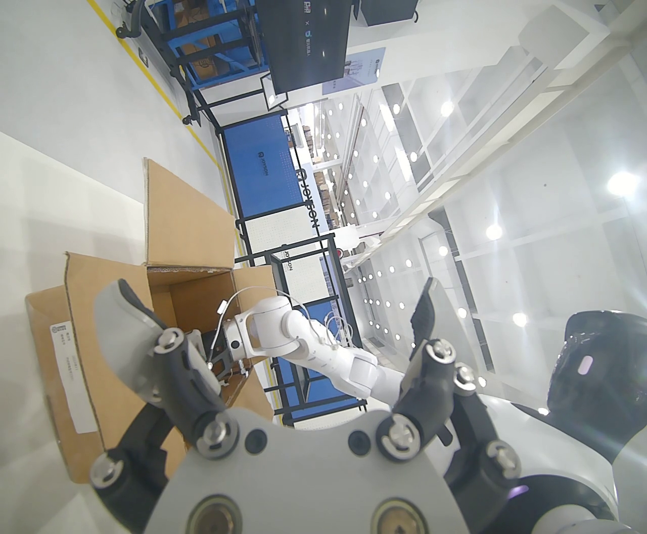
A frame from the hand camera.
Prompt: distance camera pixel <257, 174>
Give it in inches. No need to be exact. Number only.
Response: 135

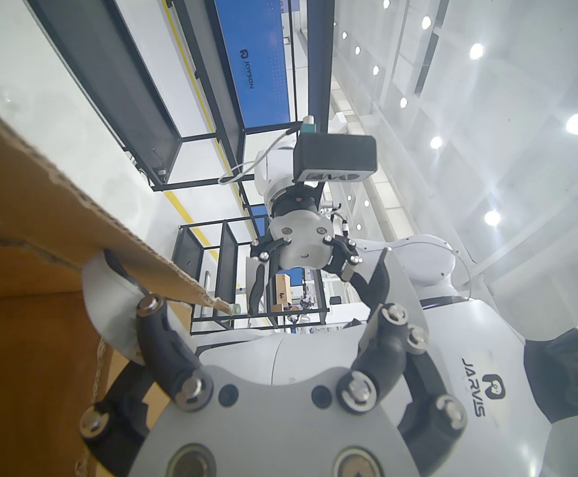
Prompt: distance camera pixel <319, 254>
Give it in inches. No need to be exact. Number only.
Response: 9

